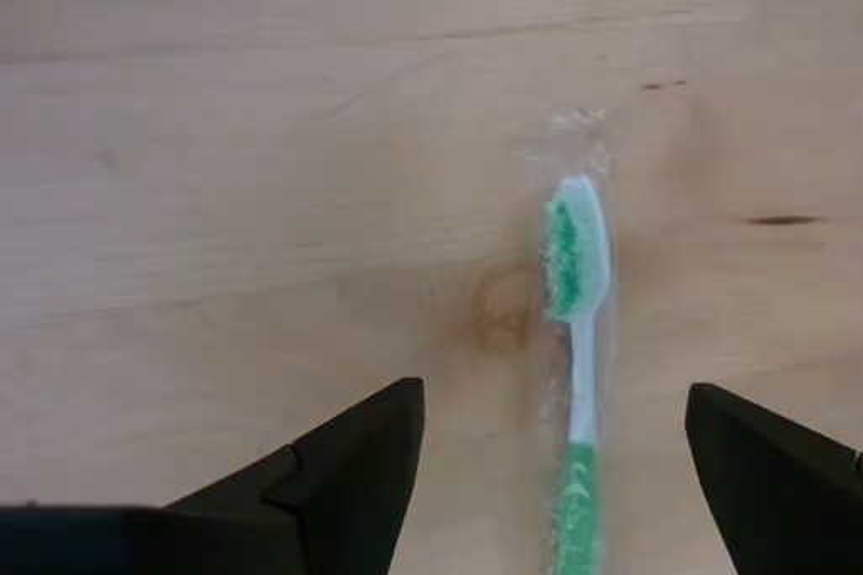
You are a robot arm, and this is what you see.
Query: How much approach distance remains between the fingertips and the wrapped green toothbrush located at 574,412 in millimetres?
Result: 30 millimetres
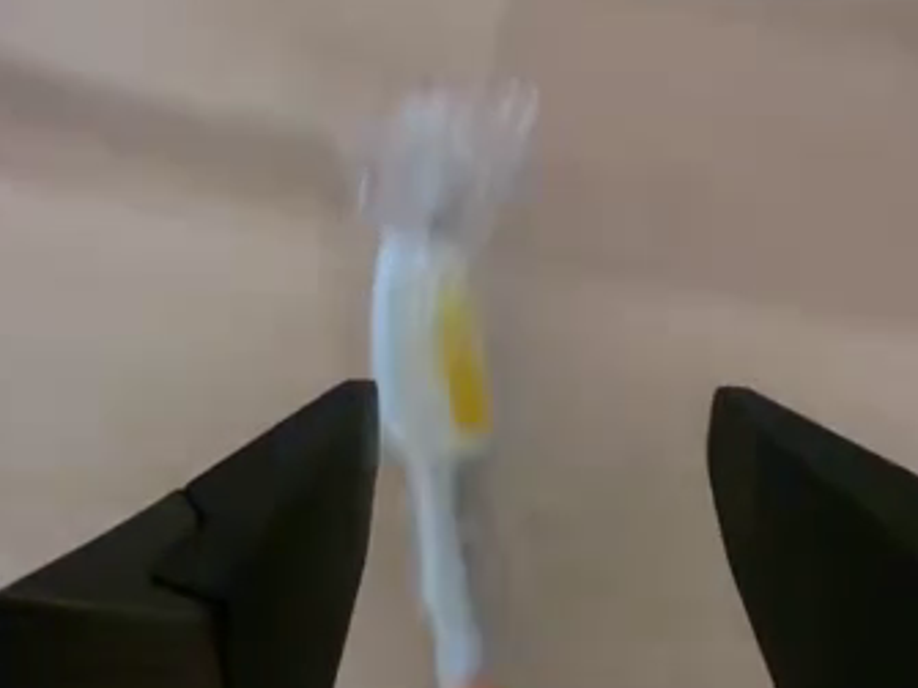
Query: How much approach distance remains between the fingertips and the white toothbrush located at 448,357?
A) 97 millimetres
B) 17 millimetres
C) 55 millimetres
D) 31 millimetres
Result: D
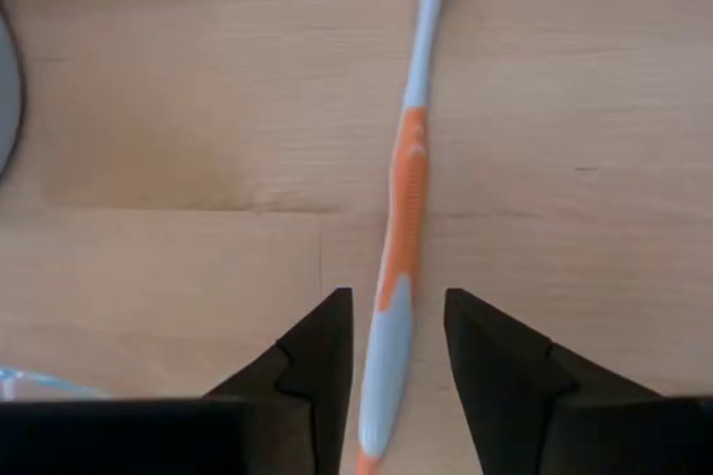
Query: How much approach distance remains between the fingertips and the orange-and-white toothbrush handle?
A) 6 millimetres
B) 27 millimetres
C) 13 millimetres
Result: B
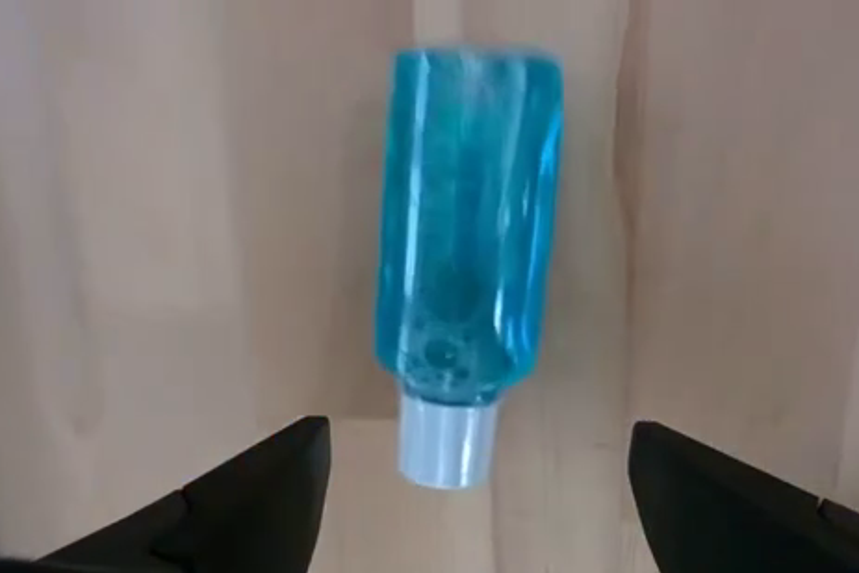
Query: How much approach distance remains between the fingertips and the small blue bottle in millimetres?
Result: 17 millimetres
